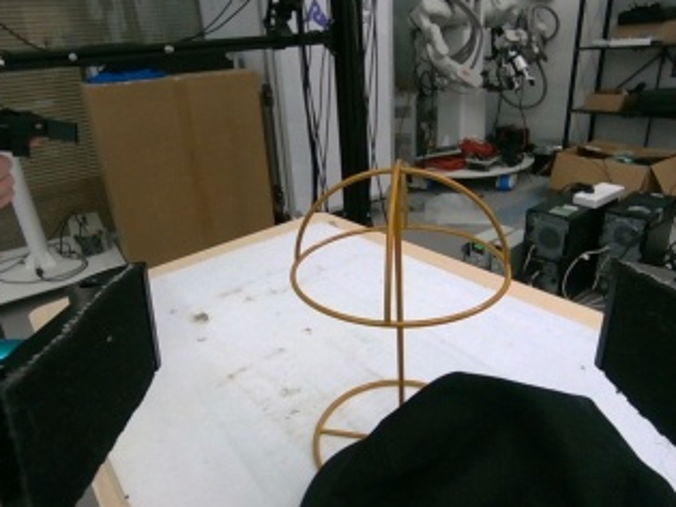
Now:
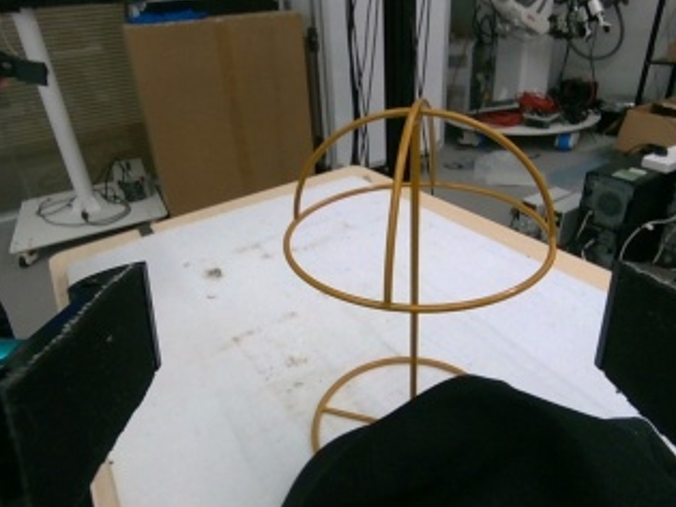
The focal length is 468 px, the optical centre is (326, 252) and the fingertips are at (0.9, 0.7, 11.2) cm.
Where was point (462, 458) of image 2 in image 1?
[461, 434]
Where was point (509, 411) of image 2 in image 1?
[494, 393]
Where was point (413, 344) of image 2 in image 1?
[399, 363]
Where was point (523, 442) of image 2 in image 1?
[507, 416]
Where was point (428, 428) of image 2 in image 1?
[431, 414]
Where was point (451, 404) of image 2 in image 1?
[448, 394]
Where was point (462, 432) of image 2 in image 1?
[459, 414]
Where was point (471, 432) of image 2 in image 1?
[466, 413]
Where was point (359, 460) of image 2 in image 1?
[376, 449]
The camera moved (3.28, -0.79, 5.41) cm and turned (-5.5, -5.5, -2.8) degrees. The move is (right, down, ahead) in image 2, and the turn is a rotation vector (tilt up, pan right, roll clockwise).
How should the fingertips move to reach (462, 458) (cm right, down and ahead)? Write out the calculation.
Same point in image 1: (461, 434)
Lens distortion: small
With the camera's turn undone = (461, 434) rotated by (5.5, 5.5, 2.8) degrees = (498, 396)
Parallax in y = 396 − 458 = -62 px
Pixels from centre = 396 − 252 = 144 px
Depth = (focal length × move down − pixels from centre × move ahead) / parallax = (468 × (-0.79) − 144 × 5.41) / (-62) = (-369.72 − 779.04) / (-62) = -1148.76 / (-62) = 18.5 cm
Right of the camera = (x − centre x) × depth / focal length = (462 − 326) × 18.5 / 468 = 5.4 cm
Down from the camera = (y − centre y) × depth / focal length = (458 − 252) × 18.5 / 468 = 8.1 cm
Offset = (right, down, depth) − fingertips = (5.4, 8.1, 18.5) − (0.9, 0.7, 11.2) = (4.5, 7.4, 7.3) cm
Between the fingers? no
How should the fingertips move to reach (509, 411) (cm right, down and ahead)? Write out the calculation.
Same point in image 1: (494, 393)
Lens distortion: small
With the camera's turn undone = (494, 393) rotated by (5.5, 5.5, 2.8) degrees = (535, 359)
Parallax in y = 359 − 411 = -52 px
Pixels from centre = 359 − 252 = 107 px
Depth = (focal length × move down − pixels from centre × move ahead) / parallax = (468 × (-0.79) − 107 × 5.41) / (-52) = (-369.72 − 578.87) / (-52) = -948.59 / (-52) = 18.2 cm
Right of the camera = (x − centre x) × depth / focal length = (509 − 326) × 18.2 / 468 = 7.1 cm
Down from the camera = (y − centre y) × depth / focal length = (411 − 252) × 18.2 / 468 = 6.2 cm
Offset = (right, down, depth) − fingertips = (7.1, 6.2, 18.2) − (0.9, 0.7, 11.2) = (6.2, 5.5, 7.0) cm
Between the fingers? no
